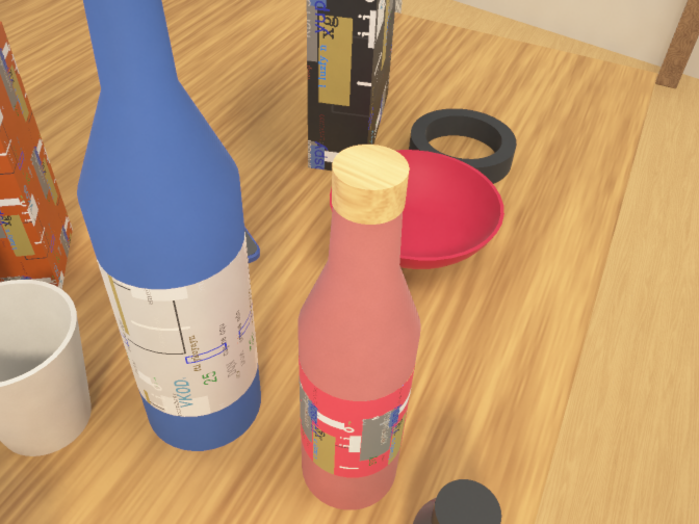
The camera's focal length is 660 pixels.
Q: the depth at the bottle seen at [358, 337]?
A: approximately 0.29 m
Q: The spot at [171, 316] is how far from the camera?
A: approximately 0.33 m
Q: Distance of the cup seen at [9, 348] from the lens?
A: approximately 0.42 m
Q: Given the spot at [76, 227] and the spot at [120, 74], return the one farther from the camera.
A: the spot at [76, 227]
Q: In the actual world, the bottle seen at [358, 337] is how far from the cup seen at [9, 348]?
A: approximately 0.26 m
